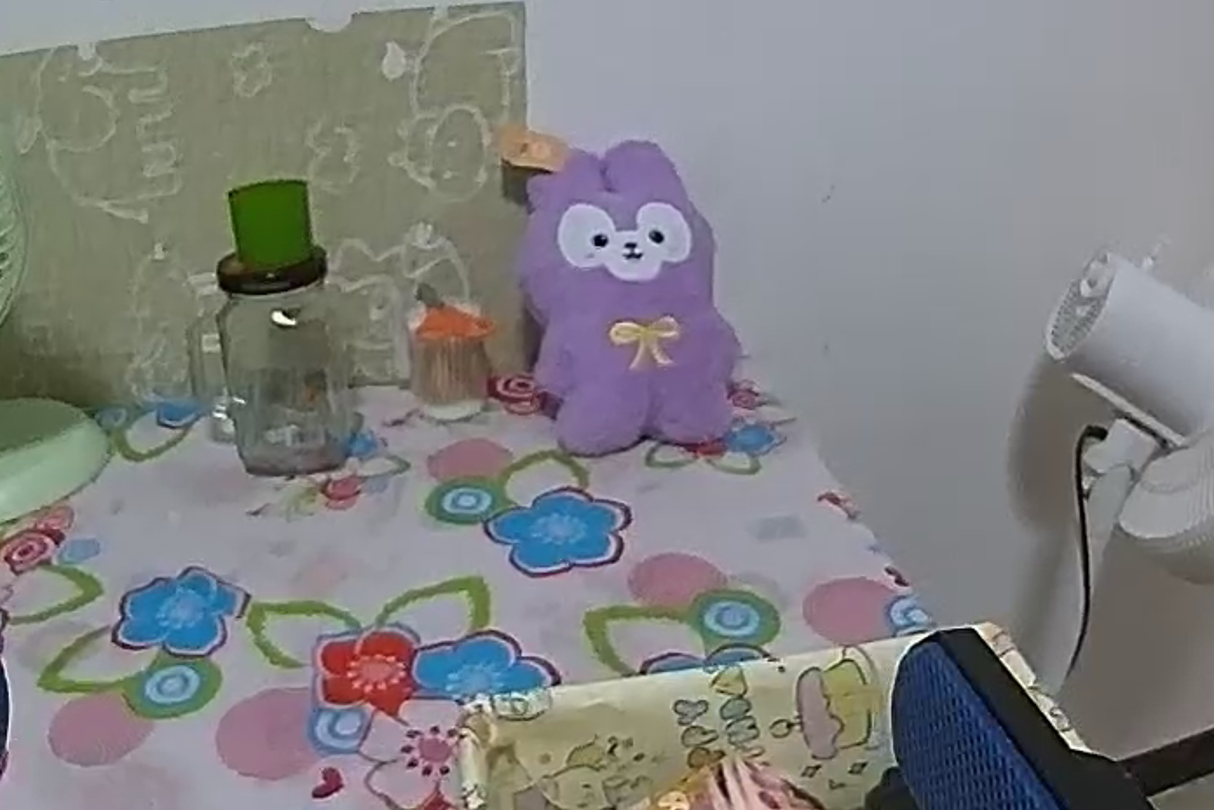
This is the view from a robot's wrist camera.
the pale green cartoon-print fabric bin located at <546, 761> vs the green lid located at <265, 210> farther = green lid
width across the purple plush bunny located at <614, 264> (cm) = 12
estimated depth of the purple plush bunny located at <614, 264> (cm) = 71
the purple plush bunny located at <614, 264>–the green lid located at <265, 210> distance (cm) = 23
